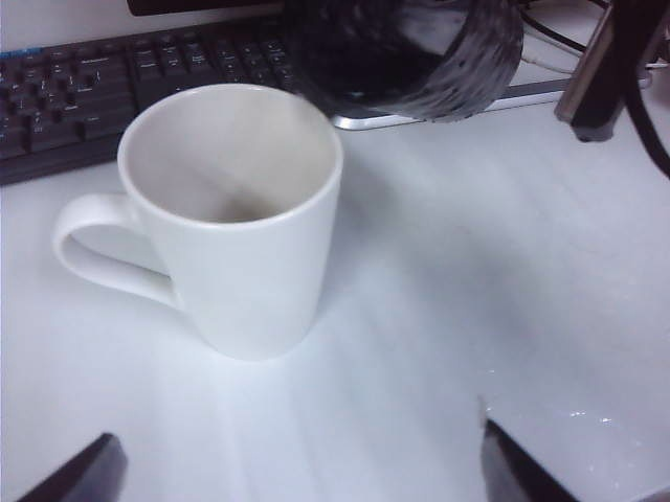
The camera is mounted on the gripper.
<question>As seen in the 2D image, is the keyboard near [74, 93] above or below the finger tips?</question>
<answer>above</answer>
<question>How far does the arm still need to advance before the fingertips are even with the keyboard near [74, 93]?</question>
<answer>29 centimetres</answer>
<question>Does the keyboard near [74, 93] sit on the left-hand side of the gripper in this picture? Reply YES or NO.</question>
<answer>YES</answer>
